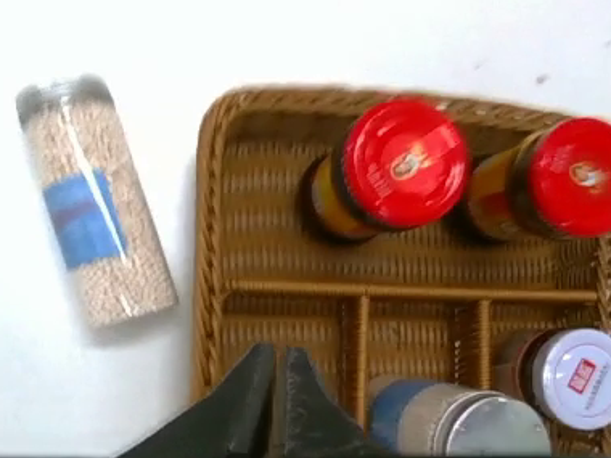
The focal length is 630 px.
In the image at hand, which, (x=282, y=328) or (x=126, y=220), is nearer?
(x=126, y=220)

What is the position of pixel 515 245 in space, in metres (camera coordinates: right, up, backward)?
(0.161, -0.013, -0.487)

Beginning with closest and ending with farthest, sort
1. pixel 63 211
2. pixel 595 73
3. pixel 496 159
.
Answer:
pixel 63 211, pixel 496 159, pixel 595 73

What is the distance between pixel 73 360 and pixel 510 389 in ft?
0.951

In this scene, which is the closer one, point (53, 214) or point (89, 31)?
point (53, 214)

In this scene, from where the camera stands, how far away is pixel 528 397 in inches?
15.46

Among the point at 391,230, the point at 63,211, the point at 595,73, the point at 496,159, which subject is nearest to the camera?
the point at 391,230

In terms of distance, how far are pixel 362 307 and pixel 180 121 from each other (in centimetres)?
18.1

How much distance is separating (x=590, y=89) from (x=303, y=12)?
24.5cm

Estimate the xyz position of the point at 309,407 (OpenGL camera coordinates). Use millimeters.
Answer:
(1, -29, -99)

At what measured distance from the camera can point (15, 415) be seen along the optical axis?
0.394 meters

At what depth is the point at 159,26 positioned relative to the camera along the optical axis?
1.487 feet

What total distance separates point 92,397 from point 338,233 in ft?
0.639

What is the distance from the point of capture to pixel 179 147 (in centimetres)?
44.4

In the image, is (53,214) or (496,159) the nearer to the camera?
(53,214)

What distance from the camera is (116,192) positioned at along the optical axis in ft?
1.237

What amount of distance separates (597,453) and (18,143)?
0.445 metres

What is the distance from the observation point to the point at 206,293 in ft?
1.230

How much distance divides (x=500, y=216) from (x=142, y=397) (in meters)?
0.261

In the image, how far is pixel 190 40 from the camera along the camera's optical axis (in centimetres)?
45.7

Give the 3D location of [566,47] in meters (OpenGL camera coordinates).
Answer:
(0.213, 0.147, -0.528)

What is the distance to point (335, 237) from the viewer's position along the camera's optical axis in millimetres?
426

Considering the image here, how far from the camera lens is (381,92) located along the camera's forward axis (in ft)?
1.392
